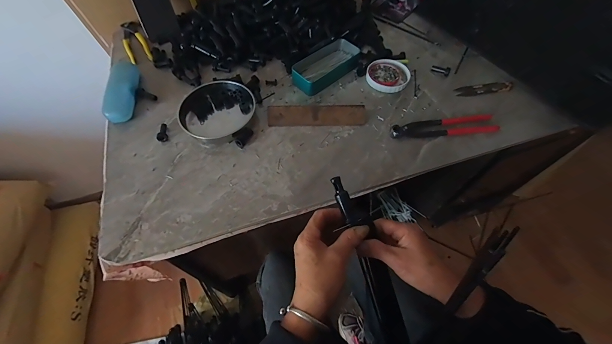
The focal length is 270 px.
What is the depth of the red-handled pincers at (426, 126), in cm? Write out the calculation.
Edge pixels: (390, 135), (498, 125)
Physical size across the view ≈ 19.9 cm
Apparent size = sqrt((498 - 390)^2 + (135 - 125)^2) = 108 px
Distance from the camera = focal length * physical size / apparent size = 270 * 19.9 / 108 = 49.8 cm
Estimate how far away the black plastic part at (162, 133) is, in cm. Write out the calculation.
Edge pixels: (163, 123), (163, 142)
Physical size across the view ≈ 3.5 cm
Apparent size = 142 - 123 = 19 px
Distance from the camera = focal length * physical size / apparent size = 270 * 3.5 / 19 = 49.7 cm
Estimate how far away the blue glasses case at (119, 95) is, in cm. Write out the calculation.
Edge pixels: (127, 61), (114, 123)
Physical size across the view ≈ 12.5 cm
Apparent size = sqrt((127 - 114)^2 + (123 - 61)^2) = 63 px
Distance from the camera = focal length * physical size / apparent size = 270 * 12.5 / 63 = 53.6 cm
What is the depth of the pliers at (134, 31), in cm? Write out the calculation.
Edge pixels: (121, 24), (136, 63)
Physical size across the view ≈ 9.9 cm
Apparent size = sqrt((136 - 121)^2 + (63 - 24)^2) = 42 px
Distance from the camera = focal length * physical size / apparent size = 270 * 9.9 / 42 = 63.6 cm
